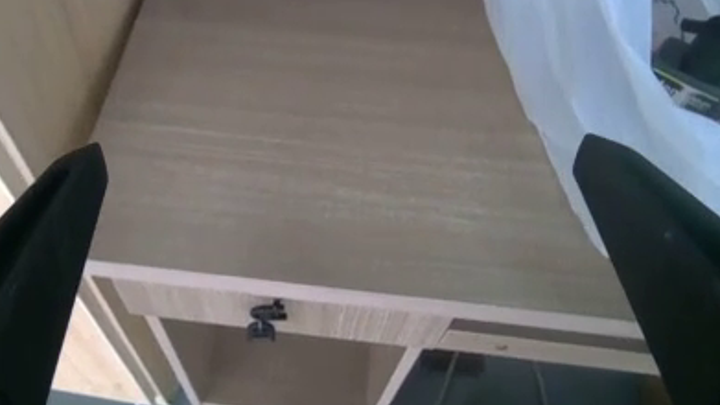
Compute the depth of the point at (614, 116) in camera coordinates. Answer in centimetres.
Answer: 40.8 centimetres or so.
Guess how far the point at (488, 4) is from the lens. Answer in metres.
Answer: 0.574 metres from the camera.
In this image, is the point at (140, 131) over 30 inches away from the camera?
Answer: No.
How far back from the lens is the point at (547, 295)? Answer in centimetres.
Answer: That's 44.4 centimetres.
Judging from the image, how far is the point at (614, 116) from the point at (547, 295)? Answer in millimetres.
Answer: It comes to 128 millimetres.
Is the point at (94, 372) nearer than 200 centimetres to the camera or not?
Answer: Yes.
